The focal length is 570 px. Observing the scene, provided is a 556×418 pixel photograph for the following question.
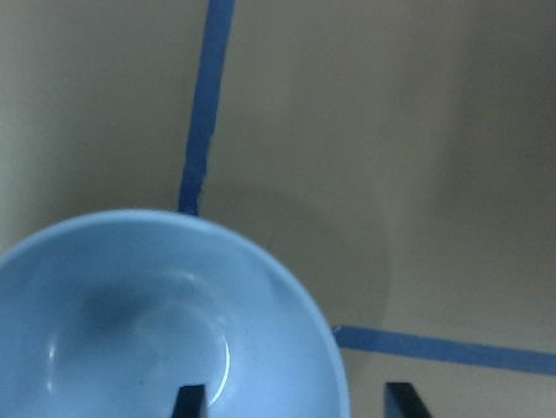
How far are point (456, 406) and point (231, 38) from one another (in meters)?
0.179

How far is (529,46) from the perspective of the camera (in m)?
0.235

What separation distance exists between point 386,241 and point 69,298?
12.6 centimetres

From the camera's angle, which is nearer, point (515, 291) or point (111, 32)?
point (111, 32)

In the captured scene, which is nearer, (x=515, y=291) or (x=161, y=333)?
(x=161, y=333)

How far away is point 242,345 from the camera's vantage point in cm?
22.4

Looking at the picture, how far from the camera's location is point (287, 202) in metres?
0.231

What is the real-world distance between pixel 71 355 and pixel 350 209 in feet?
0.404

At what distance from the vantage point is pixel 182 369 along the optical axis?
0.227 meters

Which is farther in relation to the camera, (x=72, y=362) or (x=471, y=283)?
(x=471, y=283)

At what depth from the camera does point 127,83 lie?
8.72 inches

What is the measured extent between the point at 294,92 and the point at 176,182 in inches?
2.33

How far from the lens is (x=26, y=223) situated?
22.4 cm

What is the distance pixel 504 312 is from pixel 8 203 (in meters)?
0.209

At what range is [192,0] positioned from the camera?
0.721 ft

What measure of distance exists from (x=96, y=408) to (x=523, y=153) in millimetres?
198

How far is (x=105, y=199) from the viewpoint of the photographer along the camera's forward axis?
226mm

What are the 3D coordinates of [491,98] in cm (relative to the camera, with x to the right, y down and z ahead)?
(8.6, -4.5, 23.5)

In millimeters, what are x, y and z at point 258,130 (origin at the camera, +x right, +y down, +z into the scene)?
(-8, -31, 227)

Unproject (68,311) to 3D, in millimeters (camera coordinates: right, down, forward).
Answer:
(-79, 38, 211)

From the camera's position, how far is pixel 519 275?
24.4cm
